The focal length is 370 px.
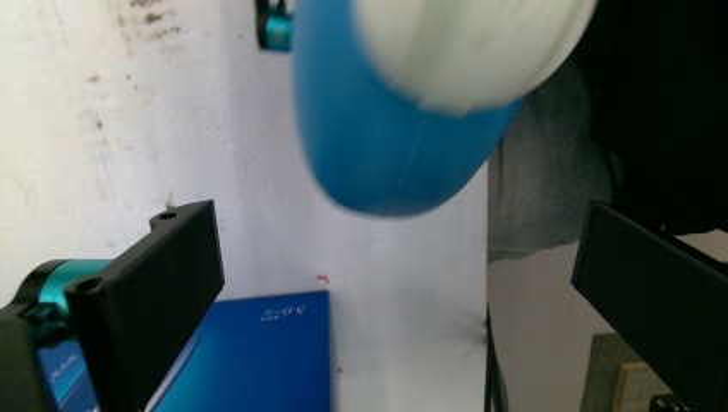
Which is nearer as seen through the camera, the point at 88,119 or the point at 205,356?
the point at 205,356

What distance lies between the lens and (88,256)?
0.295 meters

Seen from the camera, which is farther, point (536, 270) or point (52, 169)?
point (536, 270)

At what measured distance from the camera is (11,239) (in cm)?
28.6

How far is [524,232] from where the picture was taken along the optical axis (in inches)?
15.90

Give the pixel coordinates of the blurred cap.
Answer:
(473, 43)

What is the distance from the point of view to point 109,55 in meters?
0.259

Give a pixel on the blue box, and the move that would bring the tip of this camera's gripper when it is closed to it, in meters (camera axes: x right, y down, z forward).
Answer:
(256, 352), offset (-0.081, 0.090, 0.133)

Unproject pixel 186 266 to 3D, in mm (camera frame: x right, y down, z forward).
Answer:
(-40, 14, 83)

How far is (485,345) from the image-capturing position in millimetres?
355

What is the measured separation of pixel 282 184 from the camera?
295 mm

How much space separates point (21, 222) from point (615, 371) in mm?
1620

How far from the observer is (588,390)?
1302 mm

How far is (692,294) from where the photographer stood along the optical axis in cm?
6.7

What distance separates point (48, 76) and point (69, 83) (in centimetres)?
1.3

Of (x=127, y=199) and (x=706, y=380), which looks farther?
(x=127, y=199)

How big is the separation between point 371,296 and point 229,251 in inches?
4.99

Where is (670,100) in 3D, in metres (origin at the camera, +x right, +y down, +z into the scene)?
(0.241, -0.083, 0.291)

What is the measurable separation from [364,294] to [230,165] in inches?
6.12
